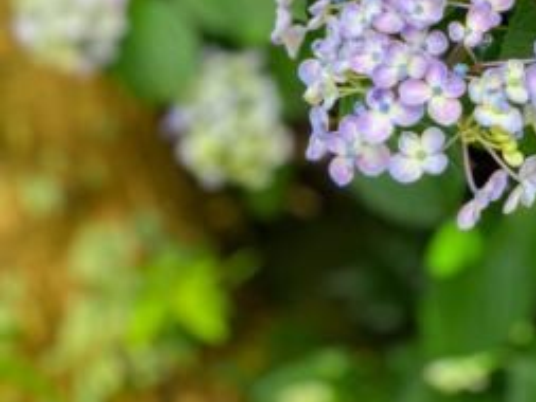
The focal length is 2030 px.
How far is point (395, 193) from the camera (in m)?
1.150
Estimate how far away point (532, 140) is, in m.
0.739
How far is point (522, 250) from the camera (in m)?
1.188
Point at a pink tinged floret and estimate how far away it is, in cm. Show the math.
Location: (418, 155)
Edge pixels: (392, 174), (443, 136)
Apparent size = √((443 − 392)² + (174 − 136)²) = 64 px
Real size ≈ 2.2 cm
Distance from the camera = focal length × real size / apparent size = 2030 × 2.2 / 64 = 69.8 cm
